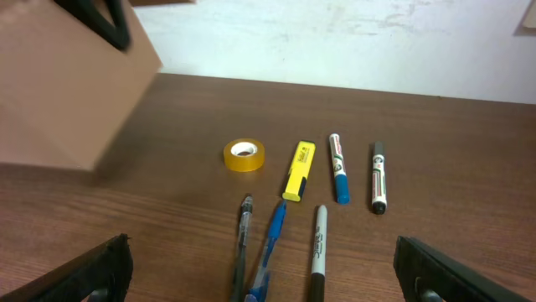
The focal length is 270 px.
Q1. open gripper how much for the yellow tape roll at pixel 244,149?
A1. Approx. 2.1 inches

Q2. What's the distance to the blue-capped marker at pixel 339,170 from the camera position?
A2. Approx. 13.7 inches

Q3. Let me know the depth of the yellow tape roll at pixel 244,149.
A3. Approx. 15.2 inches

